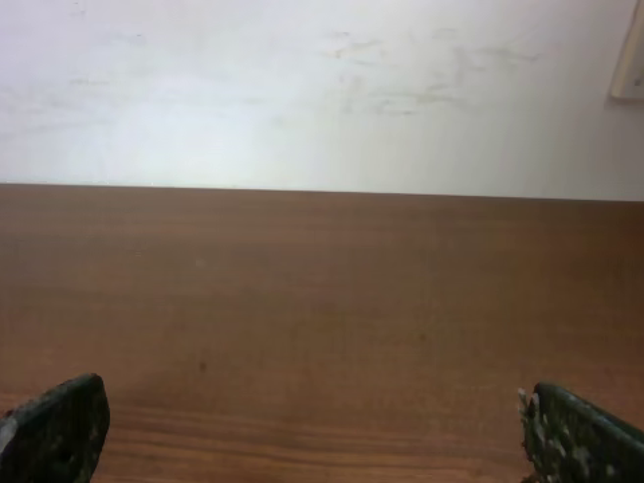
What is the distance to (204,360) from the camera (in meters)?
0.338

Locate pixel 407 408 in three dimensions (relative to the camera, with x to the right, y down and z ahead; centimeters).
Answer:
(5.9, 11.5, 30.0)

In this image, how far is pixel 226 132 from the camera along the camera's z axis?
596mm

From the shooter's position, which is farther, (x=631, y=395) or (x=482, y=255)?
(x=482, y=255)

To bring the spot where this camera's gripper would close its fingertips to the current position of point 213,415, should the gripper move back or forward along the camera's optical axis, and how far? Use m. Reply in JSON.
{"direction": "forward", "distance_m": 0.198}

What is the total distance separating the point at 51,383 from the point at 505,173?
57.0 centimetres

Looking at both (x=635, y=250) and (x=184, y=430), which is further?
(x=635, y=250)

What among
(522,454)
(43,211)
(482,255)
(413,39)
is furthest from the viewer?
(43,211)

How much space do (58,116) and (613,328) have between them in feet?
2.304

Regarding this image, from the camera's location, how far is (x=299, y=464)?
10.35 inches

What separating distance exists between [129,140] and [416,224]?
0.412 meters

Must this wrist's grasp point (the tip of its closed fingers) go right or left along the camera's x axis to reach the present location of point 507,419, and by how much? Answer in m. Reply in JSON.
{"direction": "right", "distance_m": 0.126}

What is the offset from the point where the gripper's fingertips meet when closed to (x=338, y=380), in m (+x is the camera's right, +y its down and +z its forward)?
(0.013, 0.068, 0.227)

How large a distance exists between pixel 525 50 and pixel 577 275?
0.914ft

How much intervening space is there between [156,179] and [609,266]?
58.8 cm

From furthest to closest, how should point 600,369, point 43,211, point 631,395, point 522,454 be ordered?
1. point 43,211
2. point 600,369
3. point 631,395
4. point 522,454

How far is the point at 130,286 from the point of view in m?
0.421

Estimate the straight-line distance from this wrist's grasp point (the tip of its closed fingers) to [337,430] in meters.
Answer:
0.210

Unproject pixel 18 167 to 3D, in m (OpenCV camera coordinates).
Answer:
(-0.449, -0.110, 0.637)

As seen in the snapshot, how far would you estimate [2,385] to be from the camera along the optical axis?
12.33 inches

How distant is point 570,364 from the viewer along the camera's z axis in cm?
33.8

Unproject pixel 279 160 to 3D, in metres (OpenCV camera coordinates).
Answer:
(-0.059, -0.114, 0.611)

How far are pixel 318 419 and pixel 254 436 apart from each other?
44mm

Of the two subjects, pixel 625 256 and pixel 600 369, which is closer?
pixel 600 369

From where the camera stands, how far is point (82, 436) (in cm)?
8.5

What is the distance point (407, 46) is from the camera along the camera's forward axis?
0.530 meters

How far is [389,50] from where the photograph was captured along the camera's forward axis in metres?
0.534
